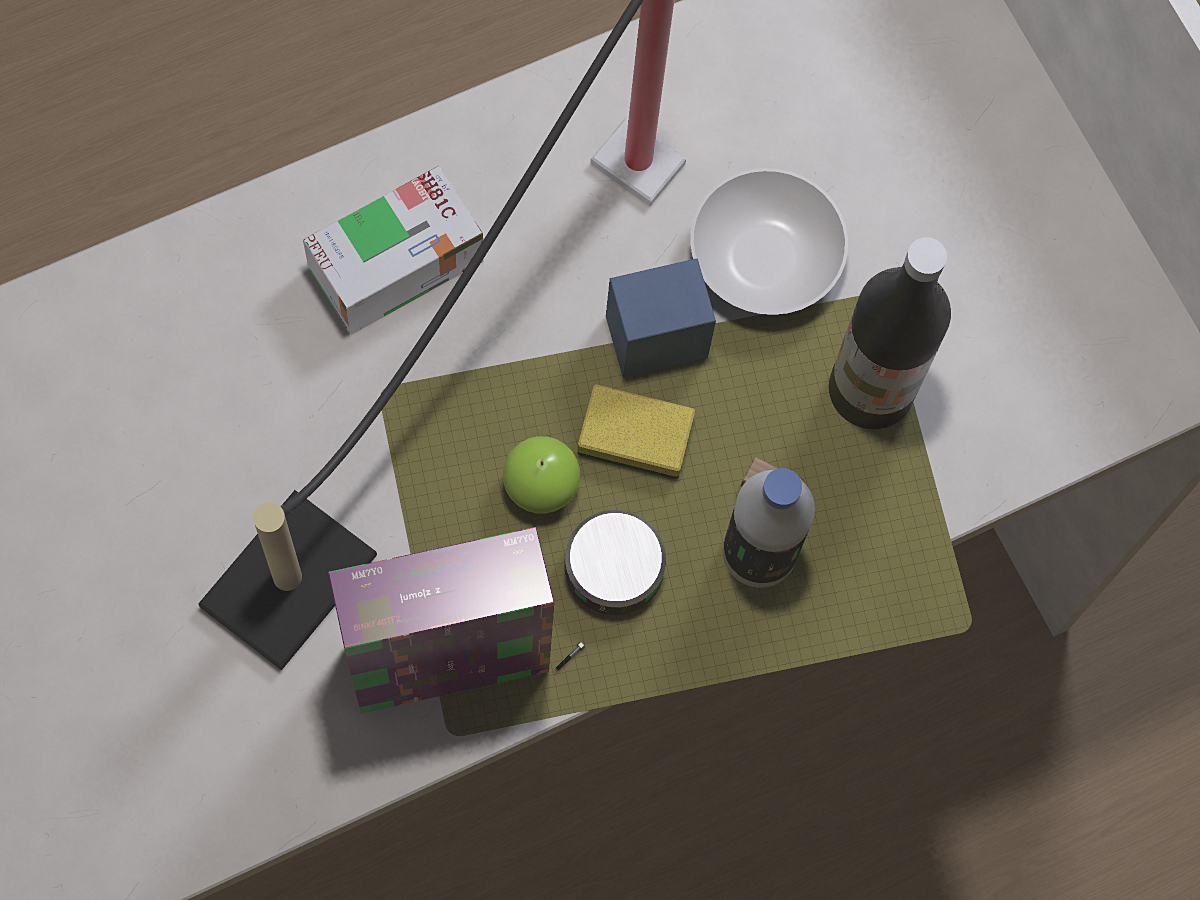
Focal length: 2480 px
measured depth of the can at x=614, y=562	2.1 meters
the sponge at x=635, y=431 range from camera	2.1 meters
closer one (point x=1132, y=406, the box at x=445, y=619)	the box at x=445, y=619
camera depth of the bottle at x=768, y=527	2.0 meters
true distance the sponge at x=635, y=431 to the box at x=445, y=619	0.3 meters
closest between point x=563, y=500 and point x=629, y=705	point x=563, y=500
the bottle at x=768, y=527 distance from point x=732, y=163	0.4 meters
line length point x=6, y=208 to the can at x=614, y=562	1.3 meters
